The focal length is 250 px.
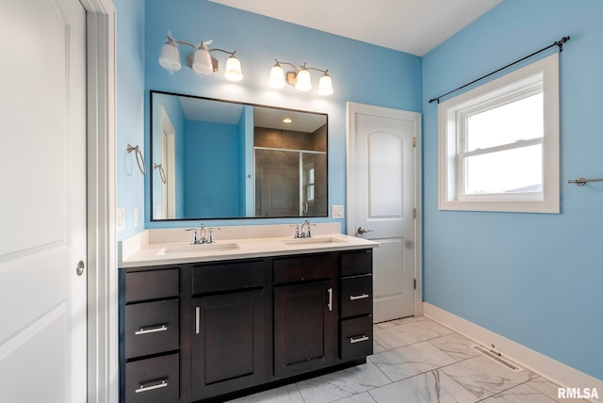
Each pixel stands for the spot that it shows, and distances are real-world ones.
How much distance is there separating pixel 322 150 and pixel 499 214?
1460 millimetres

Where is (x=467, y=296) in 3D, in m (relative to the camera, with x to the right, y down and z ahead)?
(1.42, 0.81, 2.15)

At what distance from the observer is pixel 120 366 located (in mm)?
1211

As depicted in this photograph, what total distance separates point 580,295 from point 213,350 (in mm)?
2133

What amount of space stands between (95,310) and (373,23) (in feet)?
8.83

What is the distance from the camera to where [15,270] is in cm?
72

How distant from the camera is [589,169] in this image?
143 centimetres

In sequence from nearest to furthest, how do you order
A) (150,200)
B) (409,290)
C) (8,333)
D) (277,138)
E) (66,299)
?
(8,333), (66,299), (150,200), (277,138), (409,290)

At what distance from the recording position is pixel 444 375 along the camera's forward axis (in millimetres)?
1658

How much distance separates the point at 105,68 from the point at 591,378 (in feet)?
9.71

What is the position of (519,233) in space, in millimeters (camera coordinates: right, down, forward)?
(1547, 224, 1790)

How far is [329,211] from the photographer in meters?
2.24

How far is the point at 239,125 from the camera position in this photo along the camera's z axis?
1.98m

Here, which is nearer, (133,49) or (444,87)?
(133,49)

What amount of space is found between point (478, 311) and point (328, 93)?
86.1 inches

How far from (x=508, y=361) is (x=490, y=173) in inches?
55.1

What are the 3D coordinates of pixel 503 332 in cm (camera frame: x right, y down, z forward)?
(151, 98, 188)

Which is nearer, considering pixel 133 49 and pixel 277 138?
pixel 133 49

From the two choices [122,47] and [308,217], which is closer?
[122,47]

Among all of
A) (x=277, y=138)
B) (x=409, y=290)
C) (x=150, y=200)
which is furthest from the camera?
(x=409, y=290)

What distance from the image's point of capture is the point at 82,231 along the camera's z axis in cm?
106

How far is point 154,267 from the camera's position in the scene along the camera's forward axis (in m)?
1.28

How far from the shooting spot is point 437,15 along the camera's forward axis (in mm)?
2035
